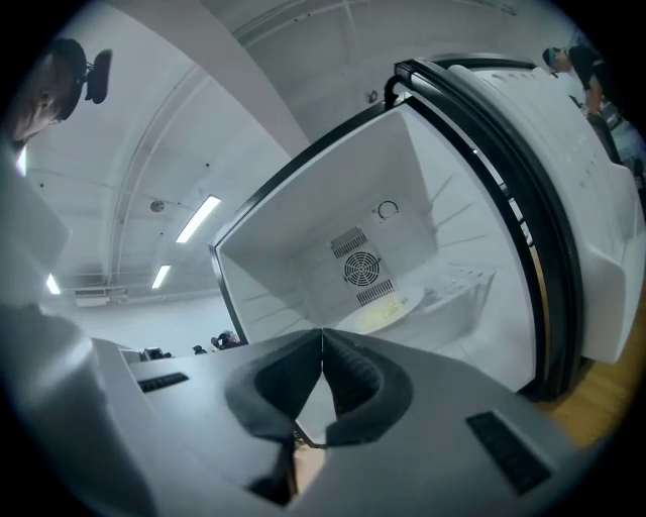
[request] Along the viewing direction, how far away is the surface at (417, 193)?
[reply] 23.6 centimeters.
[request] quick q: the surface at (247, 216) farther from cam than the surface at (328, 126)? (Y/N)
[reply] N.
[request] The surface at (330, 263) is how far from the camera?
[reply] 37.5 centimeters.
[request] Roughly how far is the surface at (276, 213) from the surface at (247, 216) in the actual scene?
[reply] 4.4 centimeters.
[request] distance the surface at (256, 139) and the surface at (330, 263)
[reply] 262.8 centimeters.
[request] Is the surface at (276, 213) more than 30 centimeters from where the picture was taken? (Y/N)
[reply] N.
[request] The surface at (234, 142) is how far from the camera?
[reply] 177.8 centimeters.
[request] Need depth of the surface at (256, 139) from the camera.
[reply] 192.3 centimeters.
